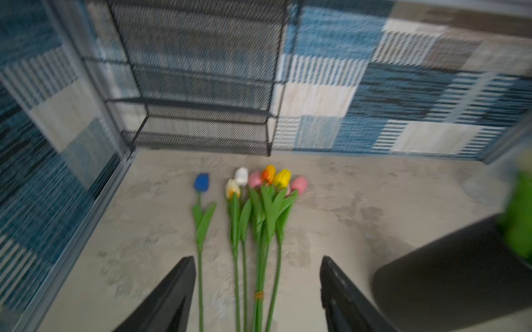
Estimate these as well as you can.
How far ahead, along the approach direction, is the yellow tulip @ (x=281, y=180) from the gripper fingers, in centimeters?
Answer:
29.0 cm.
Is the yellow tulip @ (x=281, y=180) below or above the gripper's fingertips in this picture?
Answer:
Above.
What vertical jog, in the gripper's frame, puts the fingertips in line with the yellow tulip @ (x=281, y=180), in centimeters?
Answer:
Down: 13.5 cm.
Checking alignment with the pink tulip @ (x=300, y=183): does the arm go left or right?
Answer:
Right.
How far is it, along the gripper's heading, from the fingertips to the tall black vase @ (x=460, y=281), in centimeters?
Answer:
6.5 cm.
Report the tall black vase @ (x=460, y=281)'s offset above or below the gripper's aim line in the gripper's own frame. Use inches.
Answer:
Down: 4.7 in.
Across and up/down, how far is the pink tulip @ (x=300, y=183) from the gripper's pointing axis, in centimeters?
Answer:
Right: 11.2 cm / down: 16.2 cm.
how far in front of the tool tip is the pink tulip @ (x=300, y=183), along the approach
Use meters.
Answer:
0.317 m.
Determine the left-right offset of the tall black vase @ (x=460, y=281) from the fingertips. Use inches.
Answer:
Right: 9.1 in.
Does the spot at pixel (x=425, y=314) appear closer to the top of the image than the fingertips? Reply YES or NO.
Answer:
NO.
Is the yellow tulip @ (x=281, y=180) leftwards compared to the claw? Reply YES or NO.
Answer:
NO.
